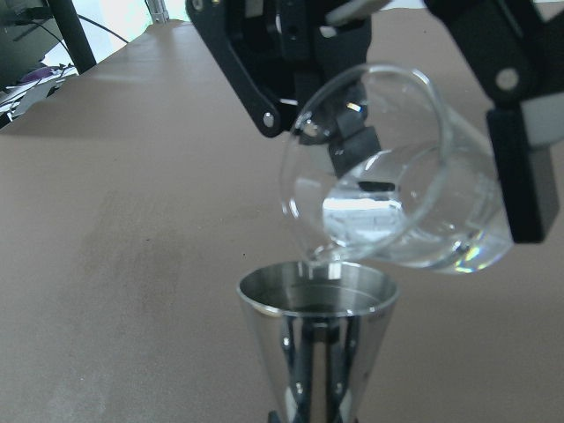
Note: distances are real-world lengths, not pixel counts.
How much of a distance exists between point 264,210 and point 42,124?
16.41 inches

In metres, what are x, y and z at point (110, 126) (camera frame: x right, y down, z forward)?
(-0.241, -0.123, 0.574)

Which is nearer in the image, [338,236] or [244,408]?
[338,236]

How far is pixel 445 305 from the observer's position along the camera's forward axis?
0.287 meters

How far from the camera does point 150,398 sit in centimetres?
25.4

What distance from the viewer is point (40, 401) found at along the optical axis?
260 mm

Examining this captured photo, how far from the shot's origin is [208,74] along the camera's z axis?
0.698m

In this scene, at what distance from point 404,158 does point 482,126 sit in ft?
1.304

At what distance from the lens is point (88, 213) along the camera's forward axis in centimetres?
41.6

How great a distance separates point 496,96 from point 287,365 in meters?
0.087

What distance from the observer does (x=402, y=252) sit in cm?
14.0

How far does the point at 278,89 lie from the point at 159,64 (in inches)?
27.33

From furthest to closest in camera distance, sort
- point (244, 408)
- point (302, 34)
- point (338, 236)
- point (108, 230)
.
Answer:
point (108, 230), point (244, 408), point (338, 236), point (302, 34)

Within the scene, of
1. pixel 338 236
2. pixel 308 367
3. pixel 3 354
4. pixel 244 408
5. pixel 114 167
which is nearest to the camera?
pixel 308 367

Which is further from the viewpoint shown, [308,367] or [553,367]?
[553,367]

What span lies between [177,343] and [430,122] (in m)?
0.228

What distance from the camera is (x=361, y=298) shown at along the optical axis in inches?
5.13

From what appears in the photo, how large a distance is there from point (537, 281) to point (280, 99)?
249 millimetres

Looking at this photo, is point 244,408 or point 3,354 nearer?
point 244,408

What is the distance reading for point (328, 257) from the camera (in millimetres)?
154

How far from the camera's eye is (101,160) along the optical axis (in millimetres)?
499

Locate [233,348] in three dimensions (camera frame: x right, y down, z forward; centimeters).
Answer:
(-3.3, 9.1, 27.6)

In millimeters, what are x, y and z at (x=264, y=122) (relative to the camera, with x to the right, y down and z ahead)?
(-7, -36, 159)
